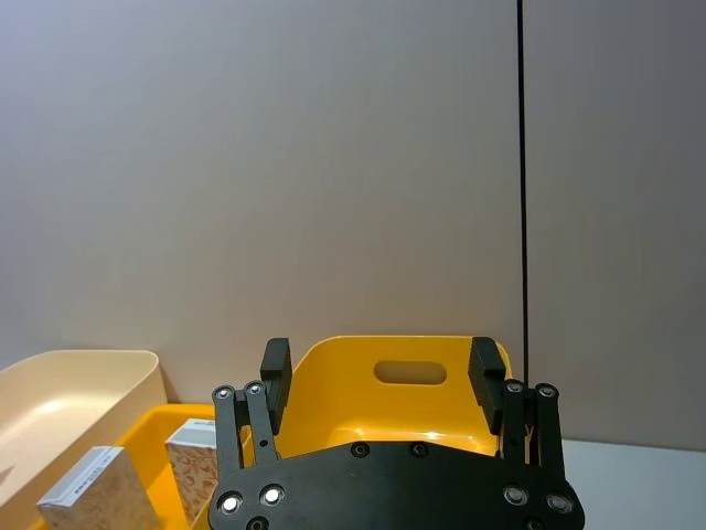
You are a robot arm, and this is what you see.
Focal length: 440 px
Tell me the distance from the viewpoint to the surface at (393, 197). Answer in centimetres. 41.5 centimetres
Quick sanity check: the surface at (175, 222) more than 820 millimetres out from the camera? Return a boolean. False
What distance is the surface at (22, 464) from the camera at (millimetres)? 533 millimetres
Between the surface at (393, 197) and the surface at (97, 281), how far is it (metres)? 0.420 metres
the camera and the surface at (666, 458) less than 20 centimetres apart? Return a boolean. False
